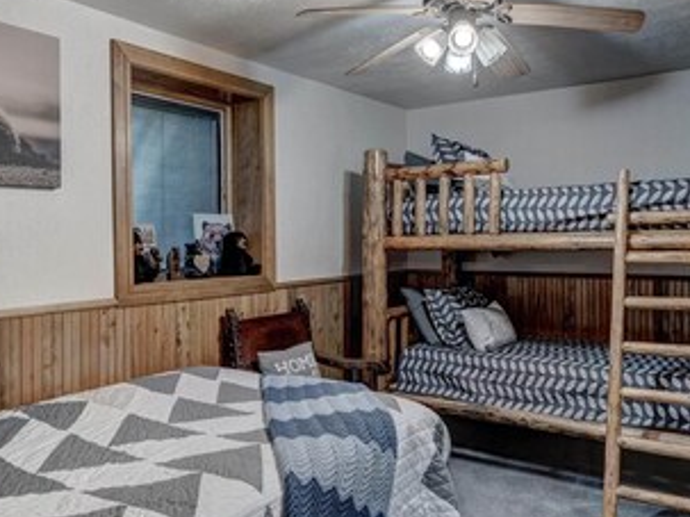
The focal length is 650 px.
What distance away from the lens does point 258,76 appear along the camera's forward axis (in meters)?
3.78

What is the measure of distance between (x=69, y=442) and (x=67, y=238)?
1022 mm

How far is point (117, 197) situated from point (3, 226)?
54 centimetres

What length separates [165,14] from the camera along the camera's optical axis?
2.97 meters

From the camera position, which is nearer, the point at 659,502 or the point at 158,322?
the point at 659,502

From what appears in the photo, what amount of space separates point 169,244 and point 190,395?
118cm

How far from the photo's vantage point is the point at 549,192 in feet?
11.4

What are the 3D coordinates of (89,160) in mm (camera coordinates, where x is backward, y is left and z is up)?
(-2933, 1137, 442)

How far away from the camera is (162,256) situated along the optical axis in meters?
3.62

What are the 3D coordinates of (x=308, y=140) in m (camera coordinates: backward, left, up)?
(-4.16, 0.23, 0.77)

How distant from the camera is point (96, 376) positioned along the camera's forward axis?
2.98 metres

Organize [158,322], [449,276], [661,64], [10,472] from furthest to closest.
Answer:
[449,276]
[661,64]
[158,322]
[10,472]

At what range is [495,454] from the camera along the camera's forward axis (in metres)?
4.00

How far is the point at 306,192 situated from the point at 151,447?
2285 mm

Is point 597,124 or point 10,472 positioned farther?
point 597,124

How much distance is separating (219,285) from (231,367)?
44 cm

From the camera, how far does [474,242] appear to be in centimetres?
364

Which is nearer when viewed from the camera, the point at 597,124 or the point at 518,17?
the point at 518,17

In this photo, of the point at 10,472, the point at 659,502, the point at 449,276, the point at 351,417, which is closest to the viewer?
the point at 10,472

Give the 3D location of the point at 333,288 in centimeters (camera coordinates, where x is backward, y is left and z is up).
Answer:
(-434, 7, -19)

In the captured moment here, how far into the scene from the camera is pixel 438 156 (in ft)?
12.9

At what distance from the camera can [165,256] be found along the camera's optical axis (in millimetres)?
3640

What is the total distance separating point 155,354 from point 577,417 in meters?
2.16
